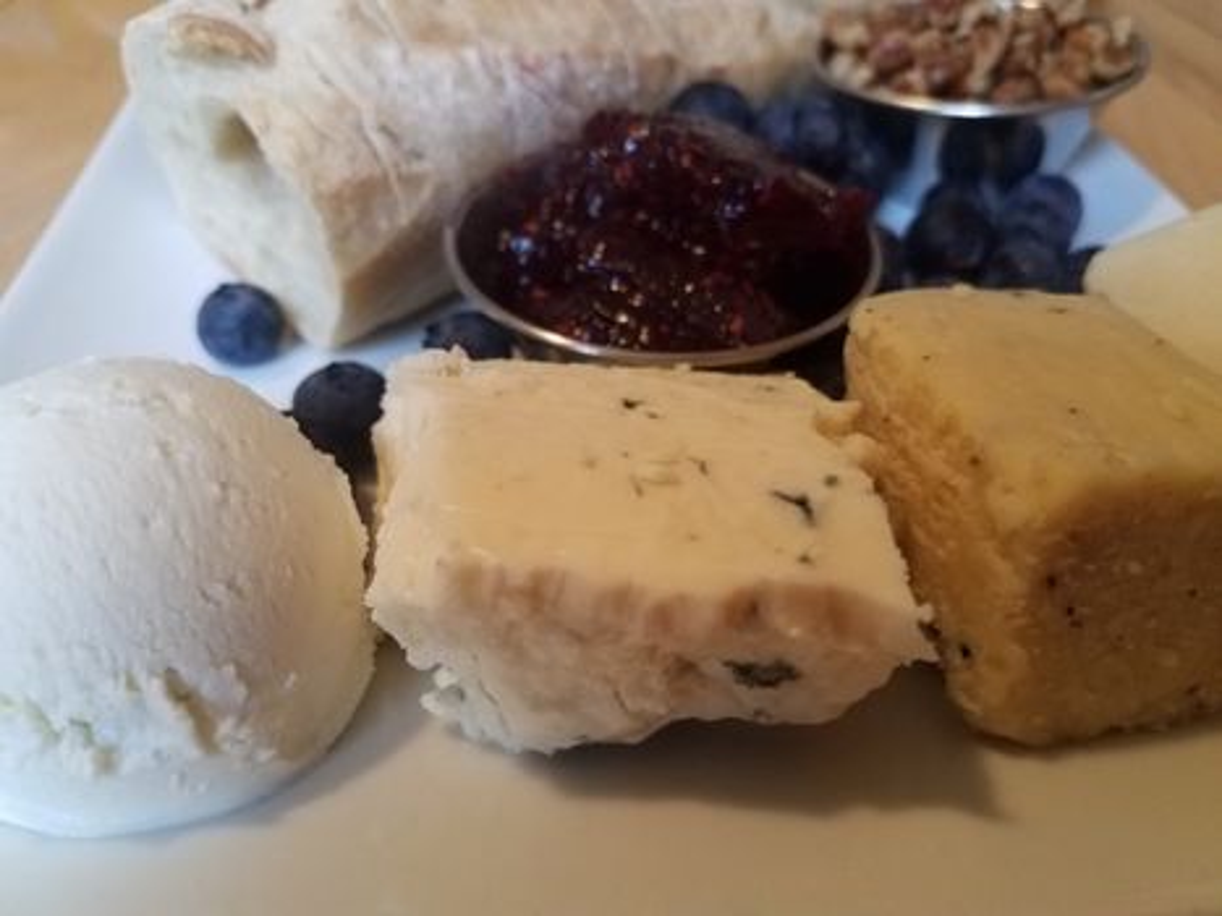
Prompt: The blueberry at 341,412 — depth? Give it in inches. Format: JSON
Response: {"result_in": 10.7}

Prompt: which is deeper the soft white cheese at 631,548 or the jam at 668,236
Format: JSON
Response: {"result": "jam"}

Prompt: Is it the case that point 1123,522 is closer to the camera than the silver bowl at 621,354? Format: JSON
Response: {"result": true}

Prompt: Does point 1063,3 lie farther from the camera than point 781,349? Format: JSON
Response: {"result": true}

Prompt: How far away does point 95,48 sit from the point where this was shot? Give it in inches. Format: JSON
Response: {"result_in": 16.5}

